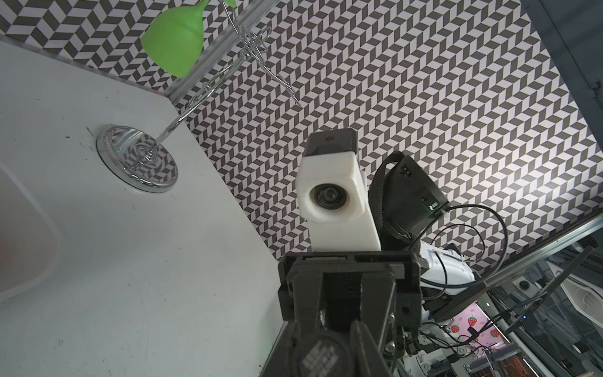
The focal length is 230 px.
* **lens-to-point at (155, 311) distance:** 14.7 in
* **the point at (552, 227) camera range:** 24.7 in
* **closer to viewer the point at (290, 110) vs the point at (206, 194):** The point at (206, 194)
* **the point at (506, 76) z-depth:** 24.1 in
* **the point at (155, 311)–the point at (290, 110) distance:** 23.4 in
